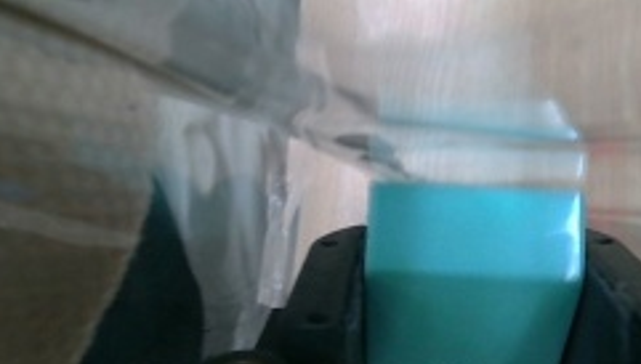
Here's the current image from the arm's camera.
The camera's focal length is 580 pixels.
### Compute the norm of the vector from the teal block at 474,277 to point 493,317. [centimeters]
0.8 centimeters

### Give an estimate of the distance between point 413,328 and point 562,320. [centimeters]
2.4 centimeters

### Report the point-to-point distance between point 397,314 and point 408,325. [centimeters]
0.3 centimeters

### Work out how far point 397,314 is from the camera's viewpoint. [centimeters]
9.0 centimeters

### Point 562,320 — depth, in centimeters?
8.6 centimeters

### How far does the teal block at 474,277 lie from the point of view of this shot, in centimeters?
8.6 centimeters

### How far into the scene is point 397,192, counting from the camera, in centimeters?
9.2 centimeters

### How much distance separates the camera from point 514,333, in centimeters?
8.8 centimeters

